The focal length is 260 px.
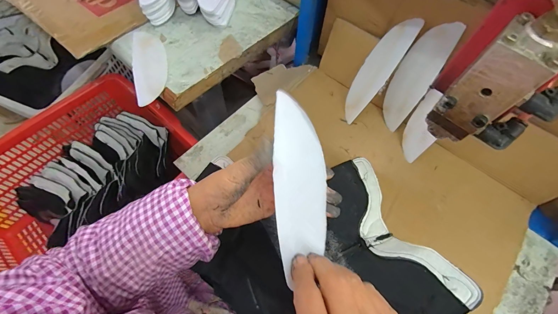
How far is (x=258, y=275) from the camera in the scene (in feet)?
1.278

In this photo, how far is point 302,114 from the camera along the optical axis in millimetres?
326

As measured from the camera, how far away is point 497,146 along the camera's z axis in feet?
0.664

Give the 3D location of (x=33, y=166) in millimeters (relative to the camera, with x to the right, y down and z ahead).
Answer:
(-689, 26, 738)

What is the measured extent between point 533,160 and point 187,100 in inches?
26.79

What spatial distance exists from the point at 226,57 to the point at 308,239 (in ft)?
1.565

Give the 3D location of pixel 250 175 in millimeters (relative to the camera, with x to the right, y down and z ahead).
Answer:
(-28, 19, 257)

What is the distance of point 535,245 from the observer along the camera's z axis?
18.90 inches

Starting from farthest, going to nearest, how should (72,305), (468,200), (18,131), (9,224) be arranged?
(9,224)
(18,131)
(468,200)
(72,305)

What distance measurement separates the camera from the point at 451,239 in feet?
1.548

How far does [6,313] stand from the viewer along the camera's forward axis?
7.83 inches

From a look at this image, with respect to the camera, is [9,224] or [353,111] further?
[9,224]

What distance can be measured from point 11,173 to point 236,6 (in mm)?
744

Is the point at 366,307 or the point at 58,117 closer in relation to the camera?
the point at 366,307

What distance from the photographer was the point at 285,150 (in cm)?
28.6

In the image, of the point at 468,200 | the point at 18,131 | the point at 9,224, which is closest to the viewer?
the point at 468,200

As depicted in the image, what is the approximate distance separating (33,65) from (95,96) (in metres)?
0.278

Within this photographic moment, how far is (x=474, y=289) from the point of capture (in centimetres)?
32.5

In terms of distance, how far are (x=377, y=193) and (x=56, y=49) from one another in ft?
3.403

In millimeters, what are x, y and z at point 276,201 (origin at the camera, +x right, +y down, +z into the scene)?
(-2, 43, 254)

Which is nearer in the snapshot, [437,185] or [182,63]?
[437,185]

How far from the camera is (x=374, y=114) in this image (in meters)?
0.587

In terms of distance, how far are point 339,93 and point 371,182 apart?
265 millimetres
